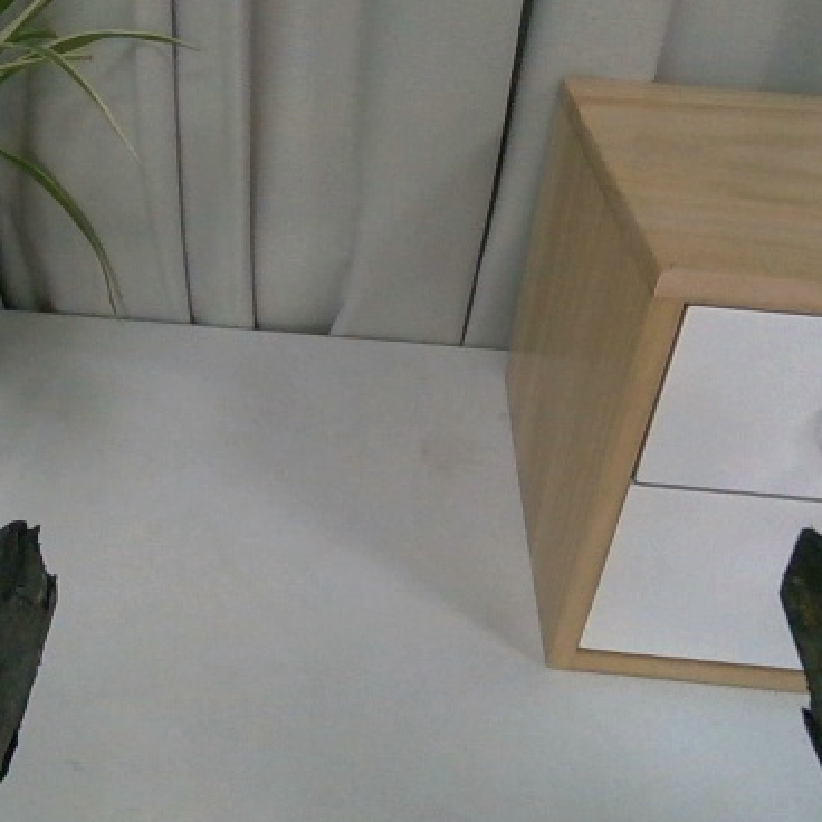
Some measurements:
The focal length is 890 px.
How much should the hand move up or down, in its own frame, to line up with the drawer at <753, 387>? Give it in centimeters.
9.0 cm down
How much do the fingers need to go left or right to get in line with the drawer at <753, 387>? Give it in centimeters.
14.7 cm right
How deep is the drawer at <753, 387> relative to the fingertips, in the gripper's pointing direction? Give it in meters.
About 0.200 m
